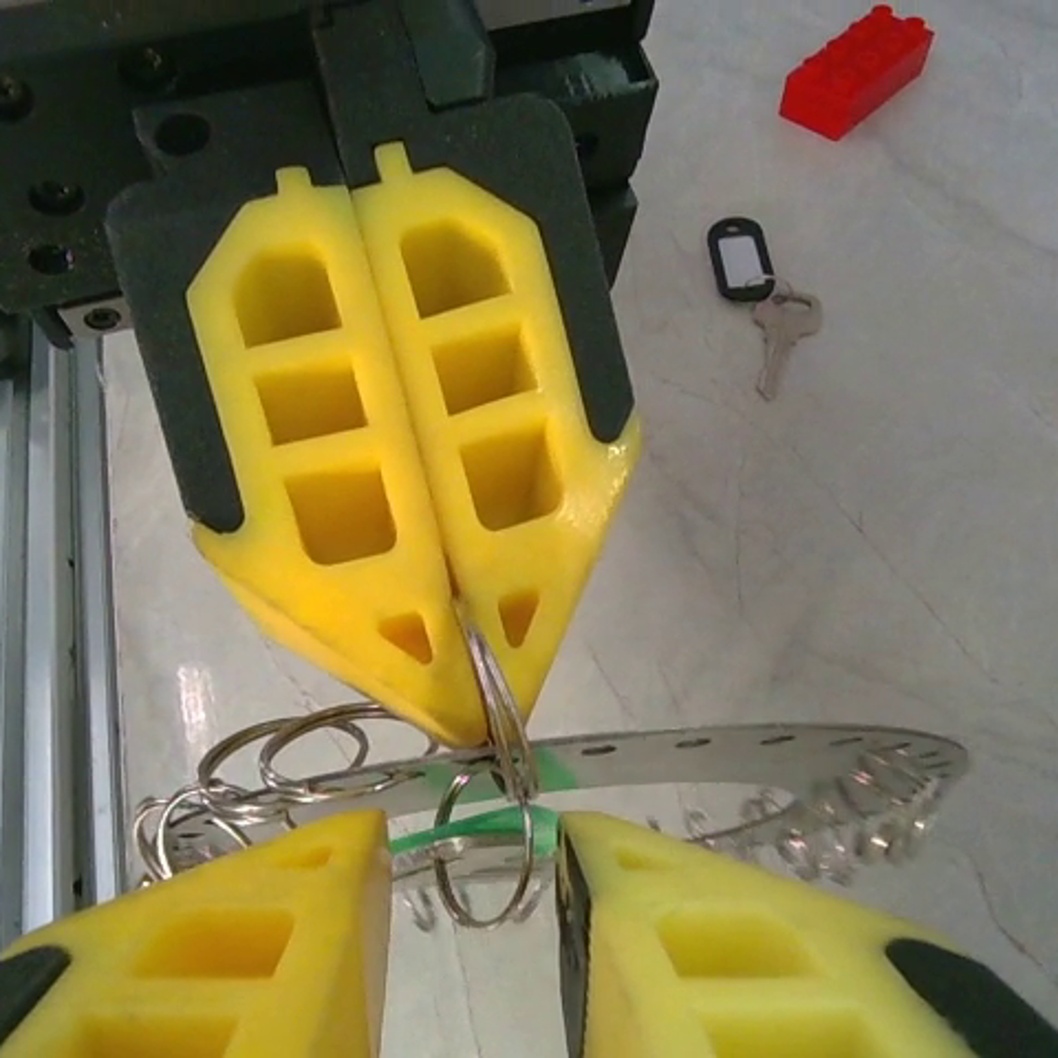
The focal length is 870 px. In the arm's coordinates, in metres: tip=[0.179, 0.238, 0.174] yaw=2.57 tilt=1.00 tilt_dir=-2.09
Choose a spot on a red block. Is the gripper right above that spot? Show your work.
Red block: pixel (873, 60)
Going straight down, the gripper lands at: (520, 972)
Offset right in the image ≈ 0.168 m
Offset up in the image ≈ 0.348 m
Image right, in the arm's axes = (cos(yaw), sin(yaw)) = (cos(2.57), sin(2.57)) = (-0.841, 0.541)
Image up, in the arm's axes = (-sin(yaw), cos(yaw)) = (-0.541, -0.841)
Move = offset right × image right + offset up × image up = 0.168 × (-0.841, 0.541) + 0.348 × (-0.541, -0.841) = (-0.330, -0.202) m
Target = tip + move = (0.179, 0.238) + (-0.330, -0.202) = (-0.151, 0.036) m
Distance to move = √((-0.330)² + (-0.202)²) = 0.387 m
Lined up (within 0.02 m)? 0.387 ≥ 0.02, so no
